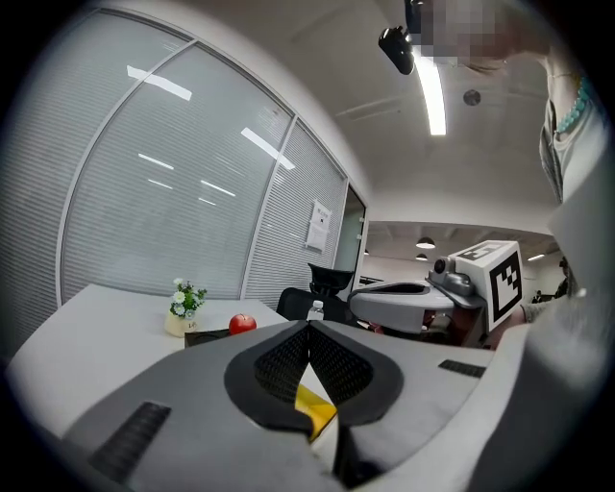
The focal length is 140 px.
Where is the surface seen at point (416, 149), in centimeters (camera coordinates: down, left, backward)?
(-175.4, -195.2, -195.1)

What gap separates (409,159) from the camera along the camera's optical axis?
2.228 meters

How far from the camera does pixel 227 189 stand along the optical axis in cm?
80.0

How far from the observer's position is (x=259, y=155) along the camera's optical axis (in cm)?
92.8

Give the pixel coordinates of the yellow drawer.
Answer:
(314, 406)

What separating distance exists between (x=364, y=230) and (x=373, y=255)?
2.390 metres

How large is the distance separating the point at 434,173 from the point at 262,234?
3.381 m

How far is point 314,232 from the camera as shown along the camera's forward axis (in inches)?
57.13

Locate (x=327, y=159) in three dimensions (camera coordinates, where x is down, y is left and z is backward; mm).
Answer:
(-1037, -229, -1549)

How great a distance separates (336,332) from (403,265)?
5.200 meters

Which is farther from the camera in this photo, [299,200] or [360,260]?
[360,260]

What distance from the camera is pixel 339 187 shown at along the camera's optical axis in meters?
1.790

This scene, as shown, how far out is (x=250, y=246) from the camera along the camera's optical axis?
0.945 m

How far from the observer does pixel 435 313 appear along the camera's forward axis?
0.100 metres

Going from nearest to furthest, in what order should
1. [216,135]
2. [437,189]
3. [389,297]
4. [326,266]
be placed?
[389,297] < [216,135] < [326,266] < [437,189]

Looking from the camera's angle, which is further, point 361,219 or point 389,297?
point 361,219

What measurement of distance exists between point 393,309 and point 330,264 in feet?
5.376

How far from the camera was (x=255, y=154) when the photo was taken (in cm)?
90.1
